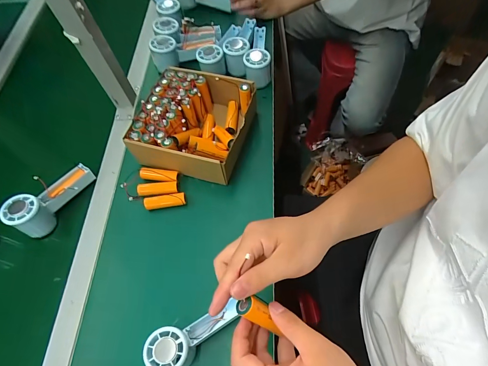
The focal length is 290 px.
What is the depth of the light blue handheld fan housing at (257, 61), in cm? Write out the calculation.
Opposite edges: (255, 27), (265, 87)
Actual size ≈ 13.6 cm
Size in the image = √((265 - 255)² + (87 - 27)²) = 61 px
Depth = focal length · actual size / size in the image = 290 · 13.6 / 61 = 64.7 cm
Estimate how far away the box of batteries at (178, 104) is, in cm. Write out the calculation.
Opposite edges: (136, 110), (246, 138)
Actual size ≈ 21.8 cm
Size in the image = √((246 - 136)² + (138 - 110)²) = 114 px
Depth = focal length · actual size / size in the image = 290 · 21.8 / 114 = 55.5 cm
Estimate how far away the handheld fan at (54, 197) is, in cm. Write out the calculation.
Opposite edges: (2, 223), (95, 177)
Actual size ≈ 18.3 cm
Size in the image = √((95 - 2)² + (223 - 177)²) = 104 px
Depth = focal length · actual size / size in the image = 290 · 18.3 / 104 = 51.0 cm
